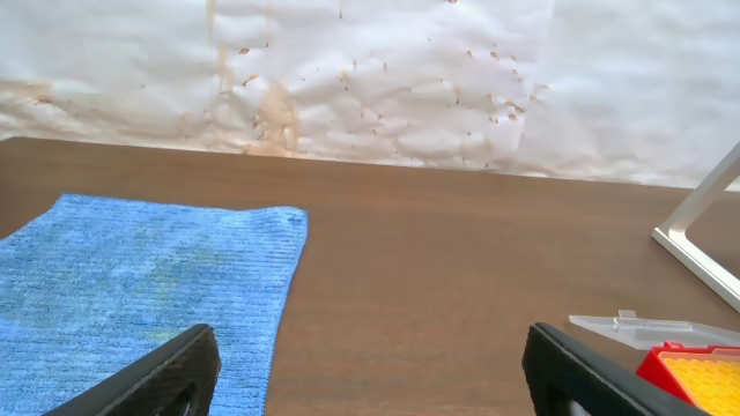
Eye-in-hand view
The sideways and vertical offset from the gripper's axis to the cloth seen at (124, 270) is 9.3 in to the left and 5.2 in down.
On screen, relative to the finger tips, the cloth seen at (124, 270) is higher.
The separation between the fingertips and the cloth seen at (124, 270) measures 13.3 in.
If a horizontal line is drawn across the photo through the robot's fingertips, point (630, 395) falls below it.
